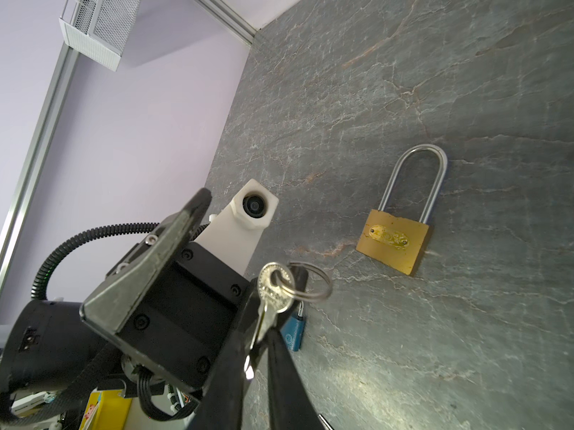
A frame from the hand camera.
### If things can only be pushed leftward in the camera's view, which of the brass padlock at (393, 242) or the silver key at (274, 294) should be pushed to widen the gap between them?
[A] the silver key
[B] the brass padlock
[A]

### If you slide a sheet of paper up over the printed photo from its bottom edge, which of the brass padlock at (393, 242) or the small blue padlock at (294, 331) gets hidden first?
[A] the small blue padlock
[B] the brass padlock
[A]

### To get the brass padlock at (393, 242) out of the picture by the longest sideways route, do I slide it right or left?
[A] left
[B] right
[A]

### If both were the same real size, which would look bigger in the photo: the silver key at (274, 294) or the brass padlock at (393, 242)?
[A] the brass padlock
[B] the silver key
[B]

### For a loop over y counting up from 0 in top-left-origin pixel coordinates, which is reached first, the brass padlock at (393, 242) or the small blue padlock at (294, 331)?
[A] the small blue padlock
[B] the brass padlock
[B]

